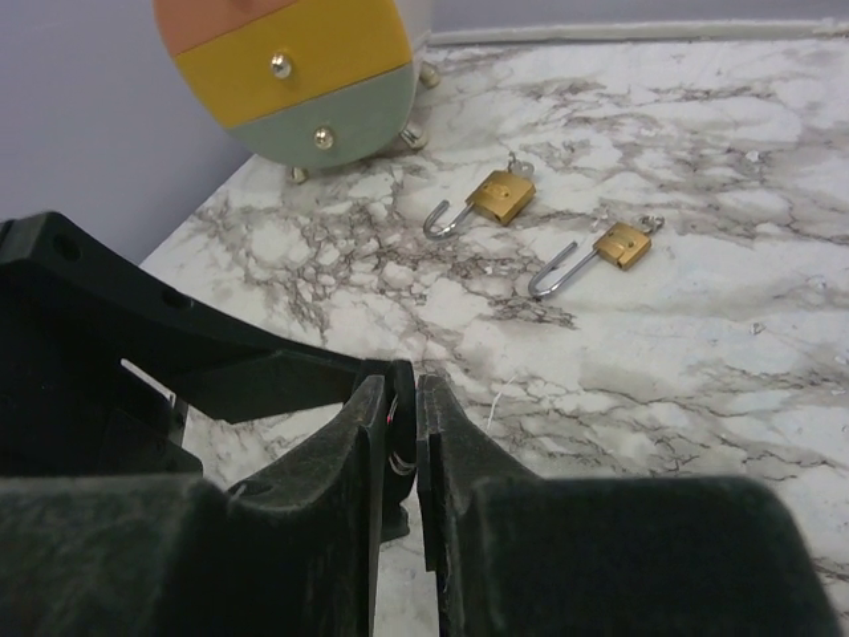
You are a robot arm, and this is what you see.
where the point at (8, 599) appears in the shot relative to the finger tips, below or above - below
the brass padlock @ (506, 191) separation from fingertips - 31.4cm
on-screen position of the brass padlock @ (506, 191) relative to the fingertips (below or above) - above
